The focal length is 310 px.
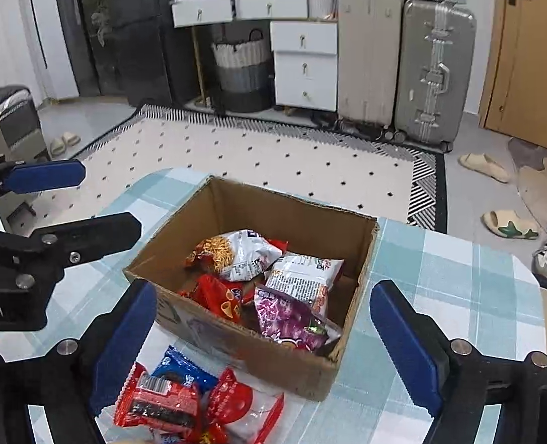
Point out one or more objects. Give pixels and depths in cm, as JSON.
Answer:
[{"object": "purple bag", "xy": [289, 318], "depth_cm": 30.1}, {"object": "box", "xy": [284, 208], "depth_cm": 35.0}]

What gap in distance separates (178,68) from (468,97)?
2.11 meters

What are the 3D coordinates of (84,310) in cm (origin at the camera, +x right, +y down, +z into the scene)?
(-26.6, 13.0, 36.9)

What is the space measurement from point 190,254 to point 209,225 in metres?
0.05

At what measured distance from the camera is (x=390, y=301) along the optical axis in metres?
0.10

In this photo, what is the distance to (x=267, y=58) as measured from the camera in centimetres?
183.4

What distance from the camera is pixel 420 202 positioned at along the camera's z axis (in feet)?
4.17

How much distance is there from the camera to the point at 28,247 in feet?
0.42

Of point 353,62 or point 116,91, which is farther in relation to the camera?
point 116,91

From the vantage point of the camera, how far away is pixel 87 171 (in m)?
1.61

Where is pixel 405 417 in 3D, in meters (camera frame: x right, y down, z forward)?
(0.140, 0.207, 0.257)

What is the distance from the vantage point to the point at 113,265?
42.9cm

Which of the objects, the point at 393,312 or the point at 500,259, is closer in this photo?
the point at 393,312

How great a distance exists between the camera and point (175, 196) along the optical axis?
54.8 cm

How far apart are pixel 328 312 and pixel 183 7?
2.03 m

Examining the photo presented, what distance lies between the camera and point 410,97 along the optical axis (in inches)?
56.78

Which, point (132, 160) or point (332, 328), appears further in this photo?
point (132, 160)

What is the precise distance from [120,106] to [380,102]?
220.1 centimetres
